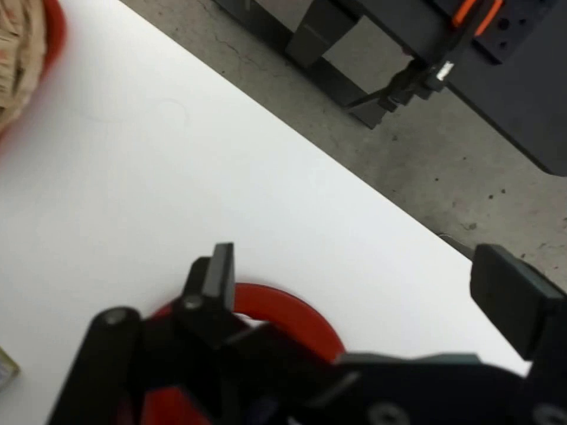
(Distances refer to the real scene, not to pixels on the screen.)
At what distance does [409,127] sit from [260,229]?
1.052 m

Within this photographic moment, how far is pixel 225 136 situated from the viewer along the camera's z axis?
1.510ft

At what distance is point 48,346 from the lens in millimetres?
481

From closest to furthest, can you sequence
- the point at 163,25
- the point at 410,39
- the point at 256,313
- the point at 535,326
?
the point at 535,326 → the point at 410,39 → the point at 256,313 → the point at 163,25

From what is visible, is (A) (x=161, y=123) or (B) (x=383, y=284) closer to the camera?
(A) (x=161, y=123)

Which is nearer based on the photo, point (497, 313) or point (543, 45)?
point (497, 313)

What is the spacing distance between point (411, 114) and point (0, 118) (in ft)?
4.044

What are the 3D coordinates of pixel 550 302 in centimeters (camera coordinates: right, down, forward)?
(7.5, 2.5, 12.4)

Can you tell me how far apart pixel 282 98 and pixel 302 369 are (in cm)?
131.9

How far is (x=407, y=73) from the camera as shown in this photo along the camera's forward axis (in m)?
0.483

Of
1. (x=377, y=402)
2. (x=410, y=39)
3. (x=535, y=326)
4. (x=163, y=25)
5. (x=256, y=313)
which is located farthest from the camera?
(x=163, y=25)

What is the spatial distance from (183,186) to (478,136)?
122.2 centimetres

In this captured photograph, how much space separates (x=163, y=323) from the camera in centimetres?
11.4

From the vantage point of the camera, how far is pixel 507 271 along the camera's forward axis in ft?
0.465

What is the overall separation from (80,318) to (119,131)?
0.699 ft

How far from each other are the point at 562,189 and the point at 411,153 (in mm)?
527

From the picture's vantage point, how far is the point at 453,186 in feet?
4.727

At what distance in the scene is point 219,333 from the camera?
103 mm

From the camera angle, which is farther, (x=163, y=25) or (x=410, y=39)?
(x=163, y=25)

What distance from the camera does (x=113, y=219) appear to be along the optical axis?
465 mm

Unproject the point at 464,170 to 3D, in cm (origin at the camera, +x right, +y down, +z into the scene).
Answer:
(58.9, -13.8, 143.3)

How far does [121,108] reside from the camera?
0.447 metres

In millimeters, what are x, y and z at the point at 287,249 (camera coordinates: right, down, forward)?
(5, 41, 484)
